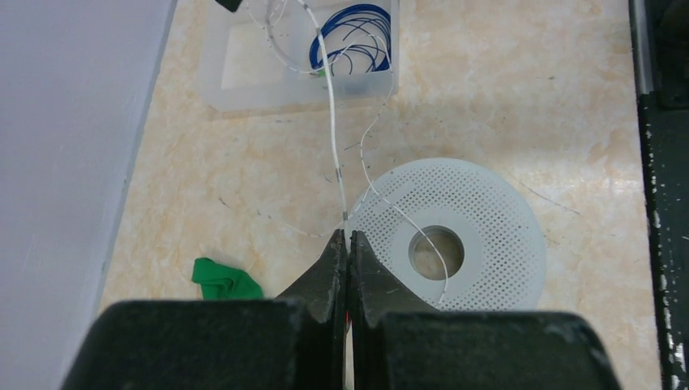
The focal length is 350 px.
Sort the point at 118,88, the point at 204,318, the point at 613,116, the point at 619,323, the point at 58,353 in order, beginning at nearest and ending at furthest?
1. the point at 204,318
2. the point at 619,323
3. the point at 613,116
4. the point at 58,353
5. the point at 118,88

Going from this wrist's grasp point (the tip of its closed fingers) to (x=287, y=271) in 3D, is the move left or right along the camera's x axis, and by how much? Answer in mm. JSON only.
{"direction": "left", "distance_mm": 82}

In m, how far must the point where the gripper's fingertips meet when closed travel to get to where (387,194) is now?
0.233

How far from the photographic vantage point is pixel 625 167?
0.382 meters

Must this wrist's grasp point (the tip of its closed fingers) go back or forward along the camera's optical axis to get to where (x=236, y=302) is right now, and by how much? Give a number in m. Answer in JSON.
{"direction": "back", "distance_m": 0.115}

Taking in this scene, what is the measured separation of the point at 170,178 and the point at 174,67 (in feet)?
0.675

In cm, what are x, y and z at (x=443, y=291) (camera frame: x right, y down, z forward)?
(9.0, 9.3, 34.0)

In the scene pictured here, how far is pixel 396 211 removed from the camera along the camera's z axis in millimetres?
371

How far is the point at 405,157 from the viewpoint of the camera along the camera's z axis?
0.454 m

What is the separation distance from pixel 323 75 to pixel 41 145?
0.401 metres

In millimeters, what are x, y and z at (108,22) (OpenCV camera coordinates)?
(-392, -280, 563)

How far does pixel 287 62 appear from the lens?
539mm

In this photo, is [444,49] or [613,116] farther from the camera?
[444,49]

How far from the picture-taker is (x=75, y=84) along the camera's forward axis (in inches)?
20.34

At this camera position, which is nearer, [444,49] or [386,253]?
[386,253]

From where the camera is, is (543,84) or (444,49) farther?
(444,49)

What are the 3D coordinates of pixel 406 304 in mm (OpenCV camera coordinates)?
(13, 25, 80)

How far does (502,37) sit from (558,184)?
0.682 feet

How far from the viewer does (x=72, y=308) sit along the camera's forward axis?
52.3cm

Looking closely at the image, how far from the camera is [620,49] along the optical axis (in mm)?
414

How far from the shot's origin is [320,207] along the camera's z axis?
468 mm

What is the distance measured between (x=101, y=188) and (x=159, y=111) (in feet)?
0.511

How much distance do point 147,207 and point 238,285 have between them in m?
0.225

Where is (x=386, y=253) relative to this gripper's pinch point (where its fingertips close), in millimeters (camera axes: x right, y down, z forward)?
(37, 41, 214)

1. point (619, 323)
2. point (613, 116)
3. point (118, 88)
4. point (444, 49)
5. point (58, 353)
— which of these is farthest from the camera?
point (118, 88)

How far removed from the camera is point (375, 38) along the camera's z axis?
19.85 inches

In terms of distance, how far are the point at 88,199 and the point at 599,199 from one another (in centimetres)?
70.0
